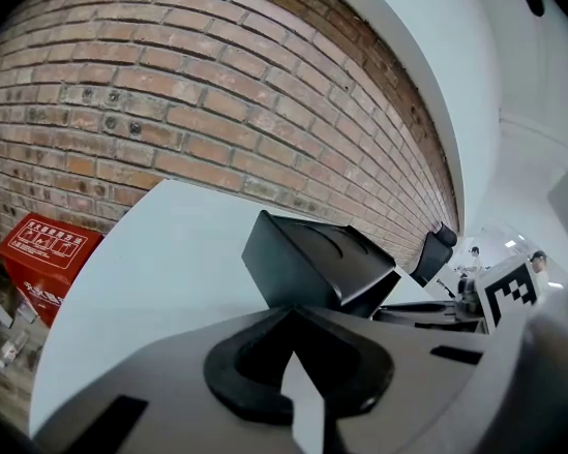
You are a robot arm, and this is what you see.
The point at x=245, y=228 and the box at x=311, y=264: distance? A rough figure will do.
20 centimetres.
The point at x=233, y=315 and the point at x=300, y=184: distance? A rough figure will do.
42 centimetres.
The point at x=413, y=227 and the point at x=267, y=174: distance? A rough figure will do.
113 centimetres.
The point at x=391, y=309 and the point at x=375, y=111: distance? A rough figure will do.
60 centimetres.
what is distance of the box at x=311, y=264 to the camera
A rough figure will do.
13 centimetres.
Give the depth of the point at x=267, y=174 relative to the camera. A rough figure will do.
43 centimetres.
